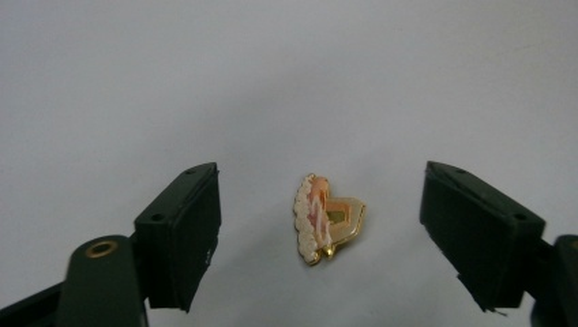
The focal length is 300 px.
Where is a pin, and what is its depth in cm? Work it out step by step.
Pixel: (327, 215)
Edges: (300, 253), (336, 198)
Apparent size = √((336 - 300)² + (253 - 198)²) = 66 px
Actual size ≈ 2.8 cm
Distance from the camera = focal length × actual size / apparent size = 300 × 2.8 / 66 = 12.7 cm
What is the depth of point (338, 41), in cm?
18.3
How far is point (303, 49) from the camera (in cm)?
18.1
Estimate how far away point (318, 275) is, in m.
0.123
